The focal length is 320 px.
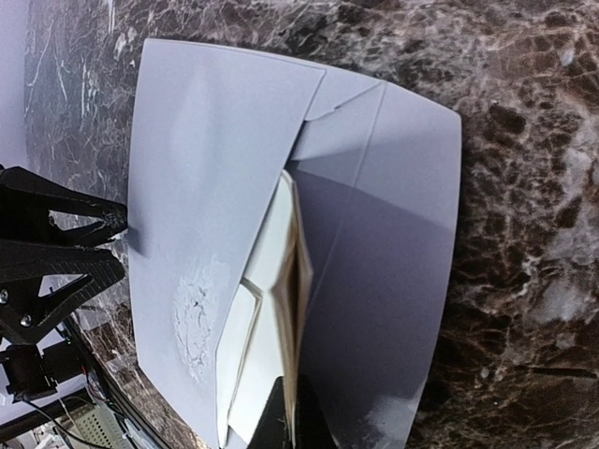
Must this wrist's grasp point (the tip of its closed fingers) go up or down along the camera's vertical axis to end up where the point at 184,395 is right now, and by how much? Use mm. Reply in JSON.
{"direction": "down", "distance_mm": 49}

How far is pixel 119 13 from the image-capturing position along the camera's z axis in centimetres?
13.1

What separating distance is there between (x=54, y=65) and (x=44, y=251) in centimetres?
24.2

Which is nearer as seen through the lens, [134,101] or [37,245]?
[37,245]

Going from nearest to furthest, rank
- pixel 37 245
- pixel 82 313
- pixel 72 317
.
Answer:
pixel 37 245 < pixel 82 313 < pixel 72 317

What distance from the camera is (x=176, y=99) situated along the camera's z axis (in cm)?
10.9

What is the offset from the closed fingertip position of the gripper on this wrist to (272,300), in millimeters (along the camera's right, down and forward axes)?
(-6, -29, 3)

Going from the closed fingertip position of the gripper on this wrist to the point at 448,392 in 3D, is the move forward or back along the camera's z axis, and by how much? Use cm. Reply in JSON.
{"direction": "back", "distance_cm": 2.3}

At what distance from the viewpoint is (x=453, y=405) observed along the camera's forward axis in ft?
0.229

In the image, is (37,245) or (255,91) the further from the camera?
(37,245)

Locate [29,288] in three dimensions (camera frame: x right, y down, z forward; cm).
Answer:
(-13.5, 3.3, 12.6)

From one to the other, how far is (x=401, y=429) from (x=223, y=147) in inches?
4.10

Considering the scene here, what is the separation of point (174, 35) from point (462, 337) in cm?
13.8

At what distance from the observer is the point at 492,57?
1.91 inches

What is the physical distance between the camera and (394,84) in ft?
0.206

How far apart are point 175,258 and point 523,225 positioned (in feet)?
0.407

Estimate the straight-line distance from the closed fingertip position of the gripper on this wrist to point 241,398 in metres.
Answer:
0.044

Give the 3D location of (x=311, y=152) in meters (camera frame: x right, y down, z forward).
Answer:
(0.005, -0.018, 0.078)

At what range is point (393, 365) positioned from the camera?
0.077 metres

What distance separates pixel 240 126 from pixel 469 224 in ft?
0.221

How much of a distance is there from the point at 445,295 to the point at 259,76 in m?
0.075

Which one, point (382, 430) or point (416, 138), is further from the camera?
point (382, 430)

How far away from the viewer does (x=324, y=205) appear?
3.12 inches

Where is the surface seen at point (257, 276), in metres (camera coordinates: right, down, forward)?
(-0.010, 0.016, 0.099)

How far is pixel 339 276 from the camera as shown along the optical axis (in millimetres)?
81

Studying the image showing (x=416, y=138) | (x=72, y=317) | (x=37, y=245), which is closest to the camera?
(x=416, y=138)

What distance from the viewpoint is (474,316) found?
0.063 metres
